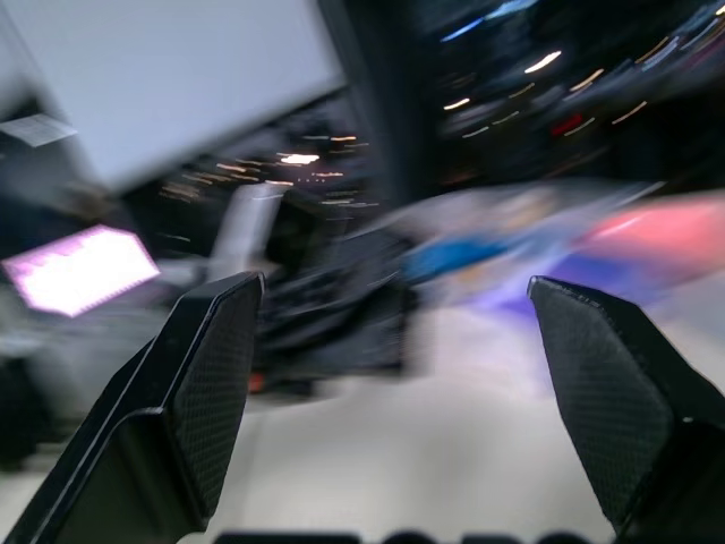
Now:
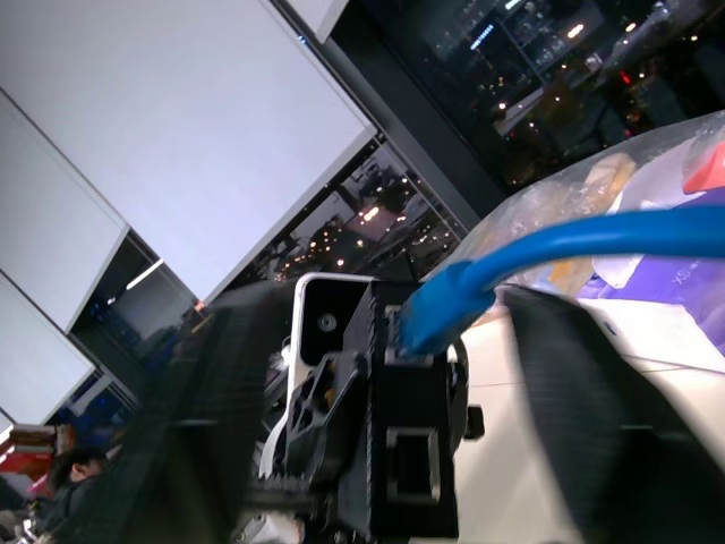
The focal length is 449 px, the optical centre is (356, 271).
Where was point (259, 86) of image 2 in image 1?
out of view
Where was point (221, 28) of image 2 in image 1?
out of view
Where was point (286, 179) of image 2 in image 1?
[235, 93]
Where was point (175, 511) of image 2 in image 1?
on the gripper
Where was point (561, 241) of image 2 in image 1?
moved
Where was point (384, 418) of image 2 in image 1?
moved
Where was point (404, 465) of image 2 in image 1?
moved
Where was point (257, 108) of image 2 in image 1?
[229, 6]
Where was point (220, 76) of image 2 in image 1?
out of view
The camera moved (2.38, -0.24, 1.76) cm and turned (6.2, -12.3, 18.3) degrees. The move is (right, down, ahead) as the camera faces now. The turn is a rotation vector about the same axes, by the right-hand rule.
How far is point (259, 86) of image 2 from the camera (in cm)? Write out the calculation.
In image 1: out of view, so can't triangulate
Depth by eye ≈ 111.1 cm
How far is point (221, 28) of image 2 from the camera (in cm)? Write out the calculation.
In image 1: out of view, so can't triangulate
Depth by eye ≈ 107.5 cm
